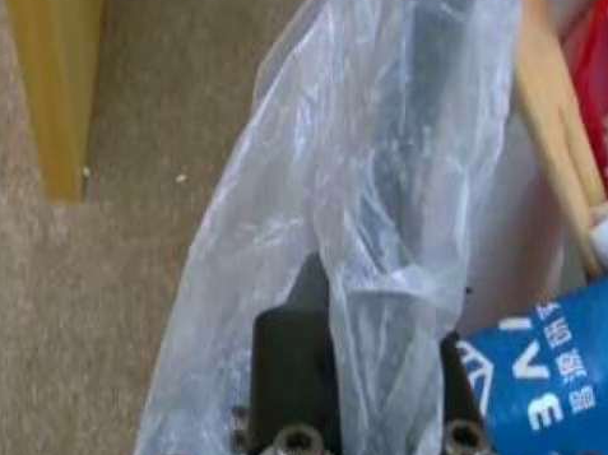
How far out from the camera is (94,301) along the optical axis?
0.438 meters

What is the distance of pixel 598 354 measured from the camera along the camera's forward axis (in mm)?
144

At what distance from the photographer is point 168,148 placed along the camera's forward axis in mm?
501

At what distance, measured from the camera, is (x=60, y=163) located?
0.437 meters

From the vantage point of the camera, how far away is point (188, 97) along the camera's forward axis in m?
0.525

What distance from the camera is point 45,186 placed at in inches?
17.79

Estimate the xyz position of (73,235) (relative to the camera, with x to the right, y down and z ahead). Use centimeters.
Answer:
(-17.1, 0.5, 45.5)

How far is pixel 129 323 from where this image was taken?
437mm

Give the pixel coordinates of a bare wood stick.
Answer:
[552,114]

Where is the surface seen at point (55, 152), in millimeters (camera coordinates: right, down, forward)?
(-172, -39, 428)

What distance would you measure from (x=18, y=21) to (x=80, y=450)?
202 millimetres

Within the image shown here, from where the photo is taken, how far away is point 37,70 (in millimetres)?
376

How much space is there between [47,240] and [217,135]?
148 millimetres
